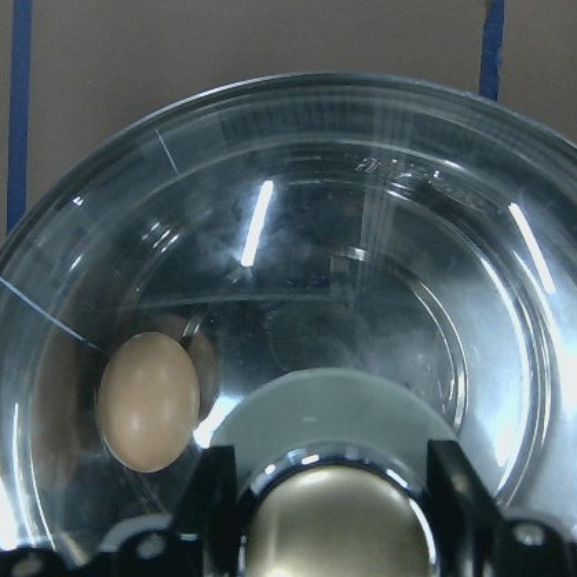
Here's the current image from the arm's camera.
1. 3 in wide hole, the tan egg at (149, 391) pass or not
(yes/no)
yes
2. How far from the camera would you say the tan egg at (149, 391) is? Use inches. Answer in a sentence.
The distance between the lens and the tan egg at (149, 391) is 10.3 in.
